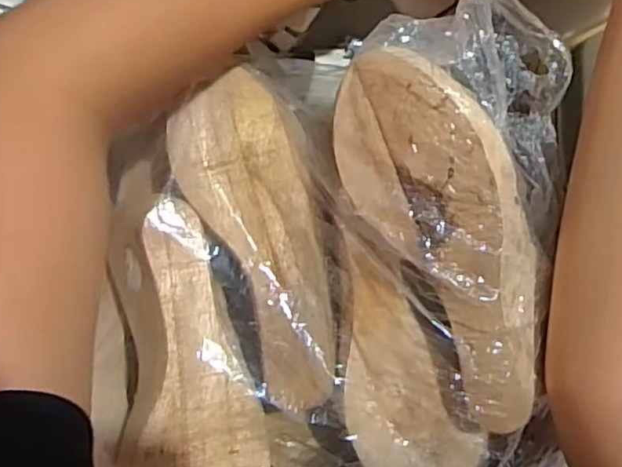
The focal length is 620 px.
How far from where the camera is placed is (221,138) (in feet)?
1.185

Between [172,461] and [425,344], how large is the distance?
0.149 m

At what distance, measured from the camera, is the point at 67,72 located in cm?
26.3

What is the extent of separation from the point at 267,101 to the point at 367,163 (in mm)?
83

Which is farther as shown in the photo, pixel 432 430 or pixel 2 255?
pixel 432 430

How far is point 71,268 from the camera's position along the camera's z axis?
241 millimetres

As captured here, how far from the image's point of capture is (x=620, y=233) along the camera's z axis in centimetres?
28.6

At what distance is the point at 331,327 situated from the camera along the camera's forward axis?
37.8cm

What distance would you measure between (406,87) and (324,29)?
0.675 feet

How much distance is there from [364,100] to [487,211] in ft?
0.267

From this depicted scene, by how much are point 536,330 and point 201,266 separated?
0.604 ft

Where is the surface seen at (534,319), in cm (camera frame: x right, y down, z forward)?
(12.1, 4.6, 32.8)

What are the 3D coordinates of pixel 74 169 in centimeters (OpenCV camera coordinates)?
(-9.2, -2.5, 25.2)

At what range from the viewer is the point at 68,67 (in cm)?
26.4

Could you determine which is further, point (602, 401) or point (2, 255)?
point (602, 401)

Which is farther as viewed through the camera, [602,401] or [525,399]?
[525,399]

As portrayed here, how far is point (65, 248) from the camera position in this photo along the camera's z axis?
0.786ft

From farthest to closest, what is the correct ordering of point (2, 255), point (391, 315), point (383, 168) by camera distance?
point (391, 315) → point (383, 168) → point (2, 255)

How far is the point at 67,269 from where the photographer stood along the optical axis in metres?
0.238

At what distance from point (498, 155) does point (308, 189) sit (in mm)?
112

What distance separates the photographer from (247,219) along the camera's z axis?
35.6 centimetres

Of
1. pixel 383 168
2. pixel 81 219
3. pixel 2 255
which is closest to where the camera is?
pixel 2 255

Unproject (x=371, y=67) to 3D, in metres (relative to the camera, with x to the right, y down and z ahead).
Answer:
(0.030, -0.081, 0.306)
